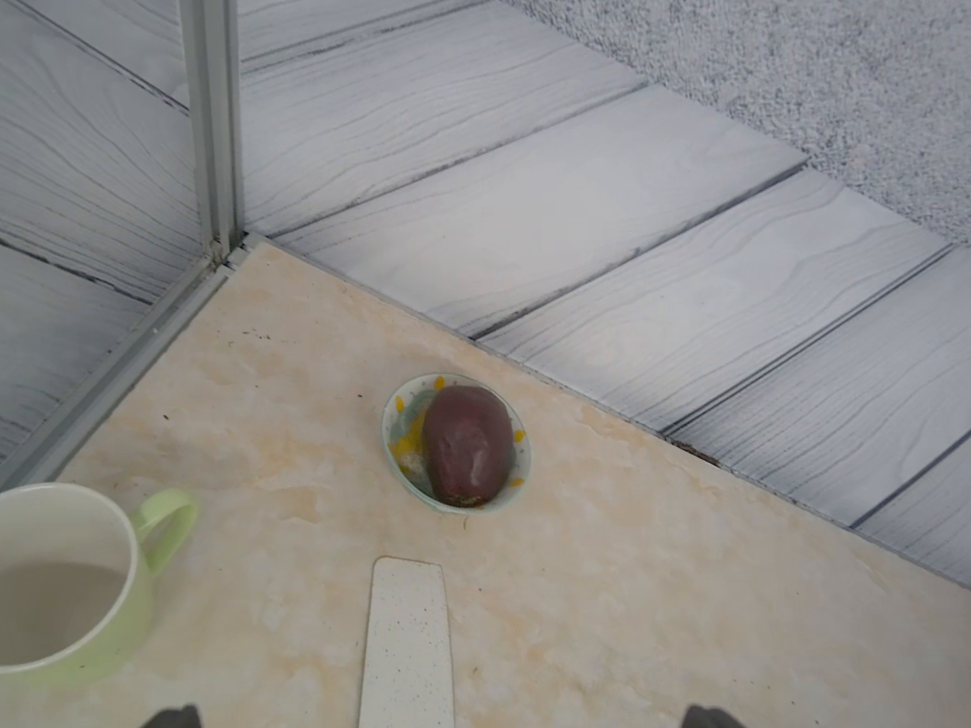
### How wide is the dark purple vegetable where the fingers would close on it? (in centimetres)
approx. 6.6 cm

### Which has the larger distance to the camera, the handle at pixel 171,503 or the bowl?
the bowl

